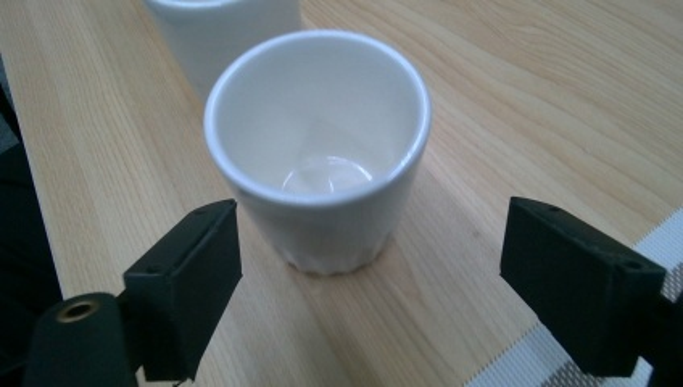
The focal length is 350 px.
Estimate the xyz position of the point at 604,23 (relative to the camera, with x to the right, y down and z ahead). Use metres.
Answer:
(0.162, -0.104, 0.213)

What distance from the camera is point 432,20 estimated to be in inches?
8.63

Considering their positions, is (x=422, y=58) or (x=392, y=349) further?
(x=422, y=58)

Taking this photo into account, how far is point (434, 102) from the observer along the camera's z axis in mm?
188

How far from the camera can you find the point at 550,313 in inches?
3.18

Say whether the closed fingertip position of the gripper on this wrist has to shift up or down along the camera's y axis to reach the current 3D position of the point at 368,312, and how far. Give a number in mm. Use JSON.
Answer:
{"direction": "down", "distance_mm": 40}

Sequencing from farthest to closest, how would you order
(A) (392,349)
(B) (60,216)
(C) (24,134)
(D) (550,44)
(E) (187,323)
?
(D) (550,44), (C) (24,134), (B) (60,216), (A) (392,349), (E) (187,323)

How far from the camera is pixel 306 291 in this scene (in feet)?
0.467

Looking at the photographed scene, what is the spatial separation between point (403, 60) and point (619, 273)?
0.260 feet

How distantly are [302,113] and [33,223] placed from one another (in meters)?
0.209

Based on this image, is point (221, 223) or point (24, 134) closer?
point (221, 223)

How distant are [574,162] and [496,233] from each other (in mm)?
57

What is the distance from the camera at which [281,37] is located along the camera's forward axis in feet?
0.364

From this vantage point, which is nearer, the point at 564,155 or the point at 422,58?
the point at 564,155

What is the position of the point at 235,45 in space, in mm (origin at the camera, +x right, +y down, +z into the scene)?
(-41, -57, 136)

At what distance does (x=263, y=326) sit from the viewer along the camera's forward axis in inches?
5.36

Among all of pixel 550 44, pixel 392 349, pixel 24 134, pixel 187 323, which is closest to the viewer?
pixel 187 323

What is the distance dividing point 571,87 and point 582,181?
60 millimetres

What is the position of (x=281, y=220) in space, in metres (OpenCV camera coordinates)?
(-0.016, 0.007, 0.096)

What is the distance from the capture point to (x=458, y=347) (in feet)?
0.429

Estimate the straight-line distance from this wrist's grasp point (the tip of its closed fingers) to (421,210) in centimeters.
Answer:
5.3

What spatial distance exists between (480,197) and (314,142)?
0.079 metres

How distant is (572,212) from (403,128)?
94 mm

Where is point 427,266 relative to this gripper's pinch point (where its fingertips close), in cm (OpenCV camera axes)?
(2.7, 2.4, 3.3)

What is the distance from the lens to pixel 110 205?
0.163m

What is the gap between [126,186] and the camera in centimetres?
16.7

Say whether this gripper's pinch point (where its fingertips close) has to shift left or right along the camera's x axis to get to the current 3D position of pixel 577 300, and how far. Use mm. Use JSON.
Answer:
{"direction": "right", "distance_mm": 41}
